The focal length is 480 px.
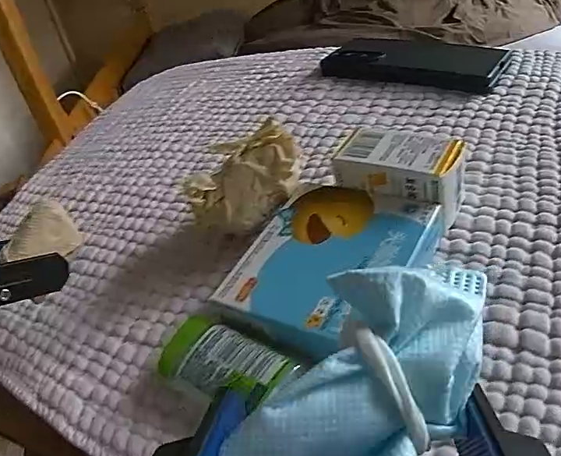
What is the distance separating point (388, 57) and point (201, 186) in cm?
23.4

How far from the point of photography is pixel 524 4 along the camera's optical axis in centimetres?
150.8

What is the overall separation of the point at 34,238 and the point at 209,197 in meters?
0.093

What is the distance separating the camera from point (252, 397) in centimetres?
18.1

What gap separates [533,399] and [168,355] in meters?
0.156

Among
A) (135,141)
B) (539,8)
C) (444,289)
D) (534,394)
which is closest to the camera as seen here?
(444,289)

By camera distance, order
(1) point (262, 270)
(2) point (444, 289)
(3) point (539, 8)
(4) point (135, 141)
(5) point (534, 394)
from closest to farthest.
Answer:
(2) point (444, 289) < (5) point (534, 394) < (1) point (262, 270) < (4) point (135, 141) < (3) point (539, 8)

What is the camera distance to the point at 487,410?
9.1 centimetres

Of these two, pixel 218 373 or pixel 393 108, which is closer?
pixel 218 373

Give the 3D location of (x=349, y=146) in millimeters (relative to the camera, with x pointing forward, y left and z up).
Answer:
(255, -36, 43)

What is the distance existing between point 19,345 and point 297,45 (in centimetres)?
148.2

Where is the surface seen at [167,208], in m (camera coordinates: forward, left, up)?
(0.331, 0.079, 0.014)

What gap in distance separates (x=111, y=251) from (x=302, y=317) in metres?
0.171

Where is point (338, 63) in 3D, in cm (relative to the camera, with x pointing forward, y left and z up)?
(41.7, -4.8, 14.9)

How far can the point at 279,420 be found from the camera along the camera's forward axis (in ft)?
0.306

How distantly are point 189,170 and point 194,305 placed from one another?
0.144m

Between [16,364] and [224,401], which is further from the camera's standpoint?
[16,364]

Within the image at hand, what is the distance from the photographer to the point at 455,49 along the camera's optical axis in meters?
0.388

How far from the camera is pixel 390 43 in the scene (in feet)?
1.402

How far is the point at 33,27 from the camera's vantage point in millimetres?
1981

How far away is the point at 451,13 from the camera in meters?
1.542

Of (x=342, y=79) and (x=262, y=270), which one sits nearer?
(x=262, y=270)

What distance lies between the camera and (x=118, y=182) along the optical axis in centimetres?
38.5
